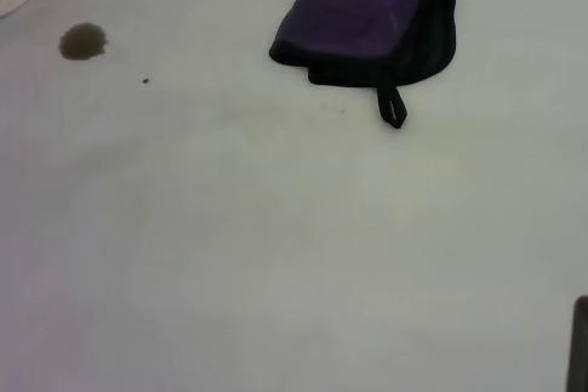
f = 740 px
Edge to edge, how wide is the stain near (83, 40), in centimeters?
~3.6 cm
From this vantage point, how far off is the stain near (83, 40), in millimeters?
~585 mm
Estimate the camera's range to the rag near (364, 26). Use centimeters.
~58.1 cm
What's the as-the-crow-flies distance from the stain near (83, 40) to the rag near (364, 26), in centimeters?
~22.1 cm
